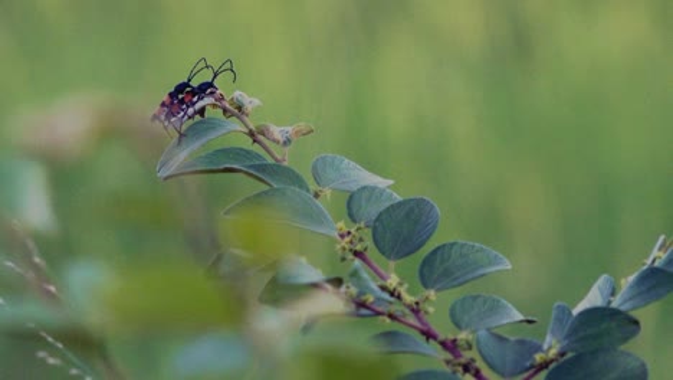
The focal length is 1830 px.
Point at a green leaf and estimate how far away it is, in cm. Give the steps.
Position in the image: (242, 166)
Edge pixels: (167, 173), (302, 177)
Size in pixels = √((302 - 167)² + (177 - 173)²) = 135 px
True size ≈ 2.6 cm
Depth = focal length · true size / size in pixels = 1830 · 2.6 / 135 = 35.2 cm
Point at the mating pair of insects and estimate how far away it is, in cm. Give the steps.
Position in the image: (191, 97)
Edge pixels: (163, 124), (230, 59)
Size in pixels = √((230 - 163)² + (124 - 59)²) = 93 px
True size ≈ 1.8 cm
Depth = focal length · true size / size in pixels = 1830 · 1.8 / 93 = 35.4 cm
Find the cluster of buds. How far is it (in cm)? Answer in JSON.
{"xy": [350, 241], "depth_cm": 35.6}
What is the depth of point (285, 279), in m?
0.30
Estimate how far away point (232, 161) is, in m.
0.35
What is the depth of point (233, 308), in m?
0.24
